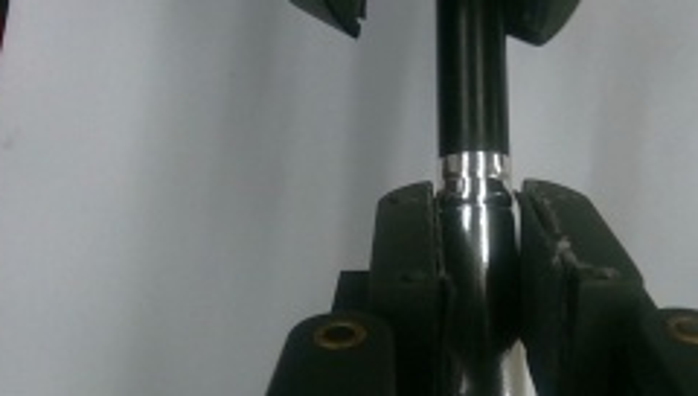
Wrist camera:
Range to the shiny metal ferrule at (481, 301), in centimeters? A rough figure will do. 9 centimeters
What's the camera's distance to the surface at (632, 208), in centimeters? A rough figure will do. 17 centimeters
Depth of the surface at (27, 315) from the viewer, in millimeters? 186 millimeters
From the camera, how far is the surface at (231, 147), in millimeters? 190 millimeters
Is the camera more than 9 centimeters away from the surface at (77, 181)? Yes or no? Yes
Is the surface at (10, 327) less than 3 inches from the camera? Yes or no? No
